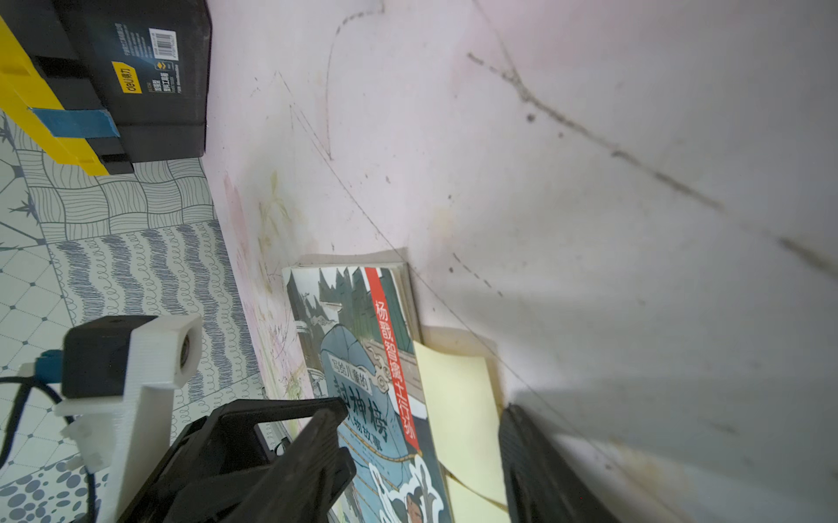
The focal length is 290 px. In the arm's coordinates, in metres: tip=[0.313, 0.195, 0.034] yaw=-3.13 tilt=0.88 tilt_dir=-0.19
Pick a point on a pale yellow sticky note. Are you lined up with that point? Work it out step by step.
Pale yellow sticky note: pixel (464, 420)
Going straight down, the gripper lands at: (466, 388)
Error right in the image: about 0.000 m
Error up in the image: about -0.015 m
Image right, in the arm's axes = (cos(yaw), sin(yaw)) = (cos(-3.13), sin(-3.13)) = (-1.000, -0.012)
Image up, in the arm's axes = (-sin(yaw), cos(yaw)) = (0.012, -1.000)
Move = error right * image right + error up * image up = 0.000 * (-1.000, -0.012) + (-0.015) * (0.012, -1.000) = (0.000, 0.015) m
Goal = tip + move = (0.313, 0.195) + (0.000, 0.015) = (0.313, 0.210) m
Length of the move = sqrt(0.000^2 + 0.015^2) = 0.015 m
Lined up (within 0.02 m)? 0.015 < 0.02, so yes
